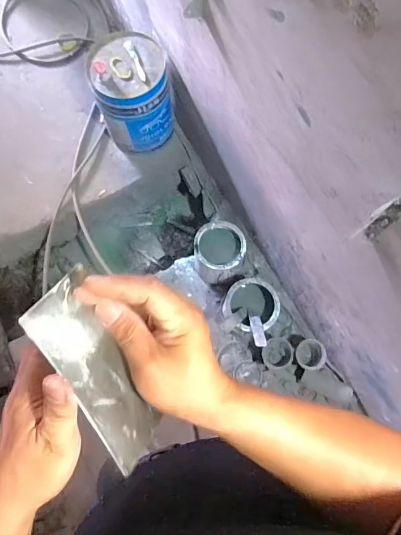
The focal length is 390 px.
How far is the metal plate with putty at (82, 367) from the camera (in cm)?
27.0
